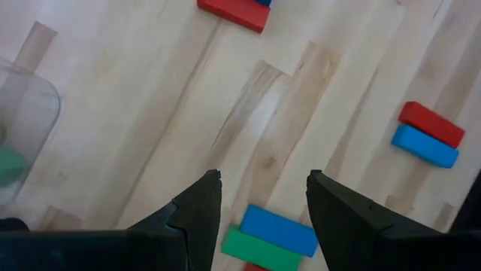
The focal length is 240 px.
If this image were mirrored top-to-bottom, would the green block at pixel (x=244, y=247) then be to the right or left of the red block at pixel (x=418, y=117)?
left
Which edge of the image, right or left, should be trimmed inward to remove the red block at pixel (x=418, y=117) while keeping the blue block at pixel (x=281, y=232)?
right
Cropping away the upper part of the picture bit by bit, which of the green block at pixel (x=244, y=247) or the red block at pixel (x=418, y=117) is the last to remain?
the green block
